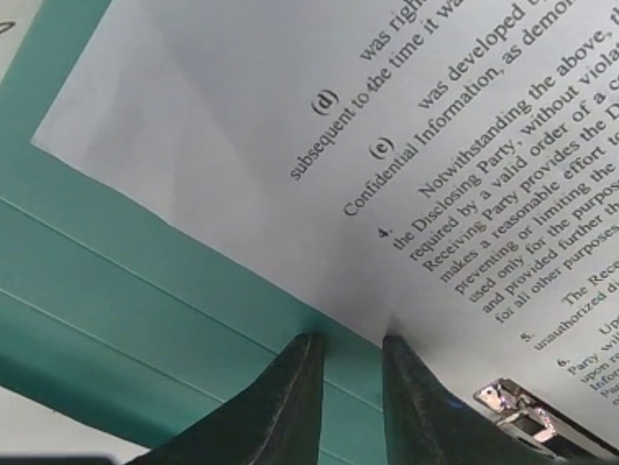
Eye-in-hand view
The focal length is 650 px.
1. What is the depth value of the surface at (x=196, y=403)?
approx. 16.1 cm
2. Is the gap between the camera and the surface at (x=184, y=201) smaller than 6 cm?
no
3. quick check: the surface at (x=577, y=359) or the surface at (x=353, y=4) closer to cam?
the surface at (x=353, y=4)
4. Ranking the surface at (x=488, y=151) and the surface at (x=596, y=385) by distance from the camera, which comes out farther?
the surface at (x=596, y=385)
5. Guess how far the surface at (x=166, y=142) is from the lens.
approx. 12.1 cm
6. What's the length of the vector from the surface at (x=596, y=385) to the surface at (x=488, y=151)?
approx. 7.3 cm
